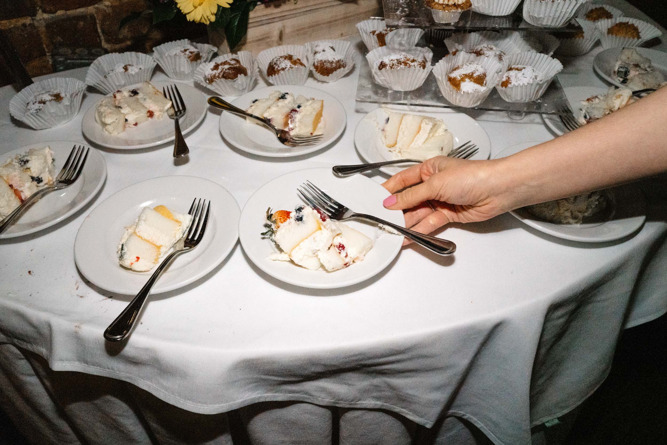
Input: What's the camera's distance to the clear acrylic tray located at (x=438, y=100) in inches? No need to be exact. Number only.
Output: 25
Input: Order the cupcake with brown top located at (x=400, y=67) and the cake slice with berry located at (x=314, y=239) by distance to the camera: which is closest?
Output: cake slice with berry
Input: Using depth, how far is the clear acrylic tray located at (x=438, y=100) from the cake slice with berry located at (x=314, y=239) in inches? No need to be exact. Number only.
Output: 12
Input: Give me the range from the camera to the silver fork located at (x=349, y=214). Answer in inches. No need to be exact. Number only.
Output: 18
Input: Length of the straight line joining the silver fork located at (x=349, y=214) and the muffin in paper cup located at (x=48, y=102) in inches? No need to be exact. Number only.
Output: 16
Input: In this picture, how far from the camera is the muffin in paper cup located at (x=48, y=102) in inches? No need to be exact. Number only.
Output: 24
Input: Between the surface at (x=300, y=239) and the surface at (x=587, y=359), which is nearer the lens?
Output: surface at (x=300, y=239)
